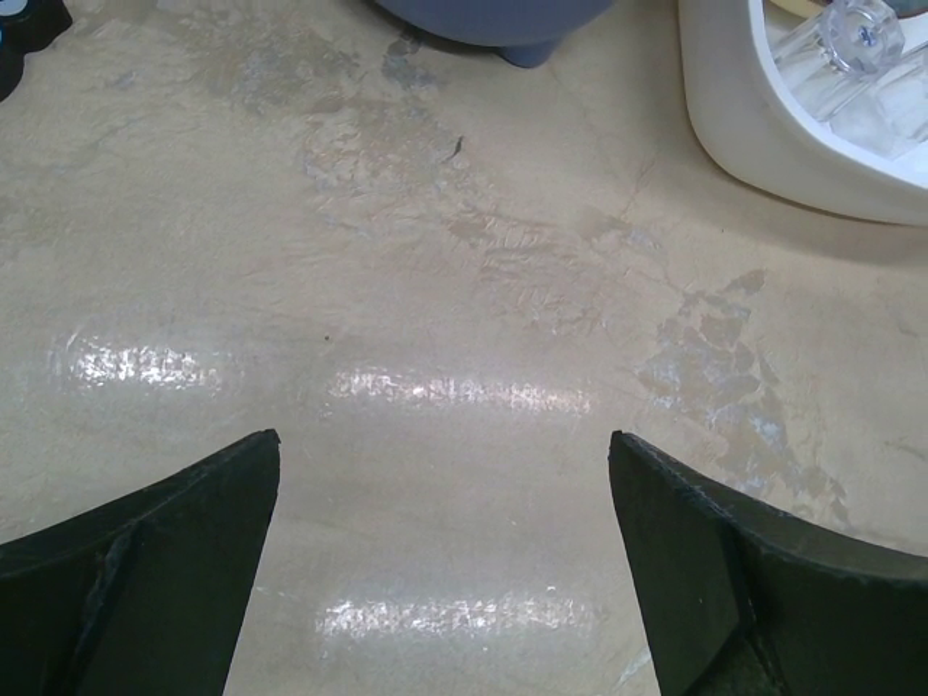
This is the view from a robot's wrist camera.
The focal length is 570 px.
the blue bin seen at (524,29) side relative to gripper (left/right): right
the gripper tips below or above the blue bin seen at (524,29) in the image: below
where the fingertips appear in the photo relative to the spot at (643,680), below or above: above
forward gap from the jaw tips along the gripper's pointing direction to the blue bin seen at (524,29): 22.2 cm
